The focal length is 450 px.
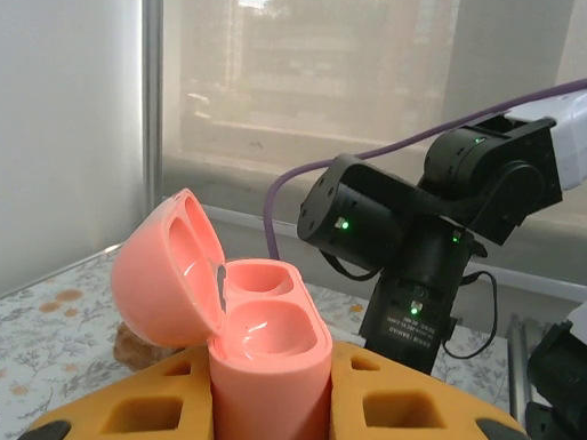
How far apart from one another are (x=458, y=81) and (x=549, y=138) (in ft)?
1.617

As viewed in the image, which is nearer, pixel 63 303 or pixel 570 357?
pixel 570 357

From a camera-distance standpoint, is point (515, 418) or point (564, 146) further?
point (515, 418)

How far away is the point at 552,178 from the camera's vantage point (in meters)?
0.309

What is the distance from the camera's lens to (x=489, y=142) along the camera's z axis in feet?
1.006

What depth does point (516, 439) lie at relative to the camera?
6.5 centimetres

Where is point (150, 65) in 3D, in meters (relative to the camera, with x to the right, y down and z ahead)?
(-0.292, -0.314, 0.884)

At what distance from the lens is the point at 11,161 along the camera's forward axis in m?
0.695

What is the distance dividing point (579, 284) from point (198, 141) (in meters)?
0.754

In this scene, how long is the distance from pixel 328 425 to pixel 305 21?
2.724ft

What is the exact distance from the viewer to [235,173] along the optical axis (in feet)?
3.133

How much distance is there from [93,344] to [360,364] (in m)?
0.591

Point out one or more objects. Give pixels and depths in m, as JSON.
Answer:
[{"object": "salmon-pink charging case", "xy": [265, 357], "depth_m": 0.075}]

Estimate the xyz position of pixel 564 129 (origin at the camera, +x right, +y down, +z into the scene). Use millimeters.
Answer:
(177, -59, 303)

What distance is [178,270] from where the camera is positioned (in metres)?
0.072

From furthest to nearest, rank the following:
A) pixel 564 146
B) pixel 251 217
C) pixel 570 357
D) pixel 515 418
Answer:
1. pixel 251 217
2. pixel 515 418
3. pixel 570 357
4. pixel 564 146

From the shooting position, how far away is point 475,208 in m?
0.301

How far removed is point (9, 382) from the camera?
1.650 ft
